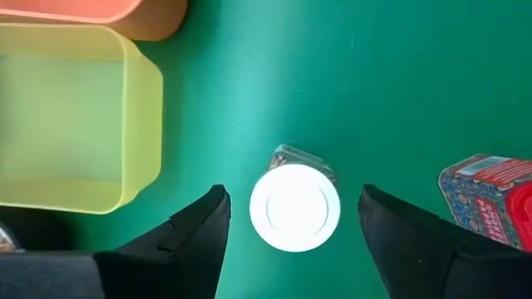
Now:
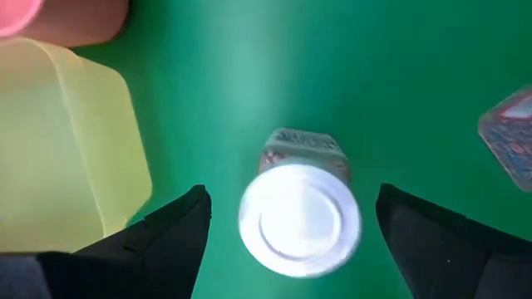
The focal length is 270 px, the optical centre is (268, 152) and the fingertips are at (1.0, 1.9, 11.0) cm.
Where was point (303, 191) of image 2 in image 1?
[305, 187]
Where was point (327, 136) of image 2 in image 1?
[320, 158]
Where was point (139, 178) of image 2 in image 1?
[153, 160]
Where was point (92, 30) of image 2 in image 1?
[152, 29]
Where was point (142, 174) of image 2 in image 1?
[155, 156]
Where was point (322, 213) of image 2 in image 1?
[317, 204]
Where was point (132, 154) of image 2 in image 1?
[152, 137]
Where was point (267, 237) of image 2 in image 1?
[270, 217]
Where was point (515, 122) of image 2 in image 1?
[464, 178]
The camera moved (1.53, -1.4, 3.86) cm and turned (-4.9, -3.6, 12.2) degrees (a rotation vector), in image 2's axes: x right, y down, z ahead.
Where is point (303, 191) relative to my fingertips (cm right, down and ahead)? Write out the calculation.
In image 1: (305, 187)
Lens distortion: small
With the camera's turn undone = (305, 187) rotated by (4.9, 3.6, -12.2) degrees = (326, 154)
Parallax in y = 154 - 191 = -37 px
Pixels from centre = 154 - 152 = 2 px
Depth = (focal length * move down - pixels from centre * move ahead) / parallax = (270 * (-1.4) - 2 * 3.86) / (-37) = (-378 - 7.72) / (-37) = -385.72 / (-37) = 10.4 cm
Right of the camera = (x - centre x) * depth / focal length = (303 - 268) * 10.4 / 270 = 1.3 cm
Down from the camera = (y - centre y) * depth / focal length = (191 - 152) * 10.4 / 270 = 1.5 cm
From the fingertips = (right, down, depth) - fingertips = (1.3, 1.5, 10.4) - (1.0, 1.9, 11.0) = (0.3, -0.4, -0.6) cm
Between the fingers? yes
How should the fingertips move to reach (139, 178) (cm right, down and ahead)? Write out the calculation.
In image 1: (153, 160)
Lens distortion: small
With the camera's turn undone = (153, 160) rotated by (4.9, 3.6, -12.2) degrees = (174, 159)
Parallax in x = 174 - 139 = 35 px
Pixels from centre = 174 - 268 = -94 px
Depth = (focal length * move right - pixels from centre * move ahead) / parallax = (270 * 1.53 - (-94) * 3.86) / 35 = (413.1 - (-362.84)) / 35 = 775.94 / 35 = 22.2 cm
Right of the camera = (x - centre x) * depth / focal length = (139 - 268) * 22.2 / 270 = -10.6 cm
Down from the camera = (y - centre y) * depth / focal length = (178 - 152) * 22.2 / 270 = 2.1 cm
From the fingertips = (right, down, depth) - fingertips = (-10.6, 2.1, 22.2) - (1.0, 1.9, 11.0) = (-11.6, 0.2, 11.2) cm
Between the fingers? no
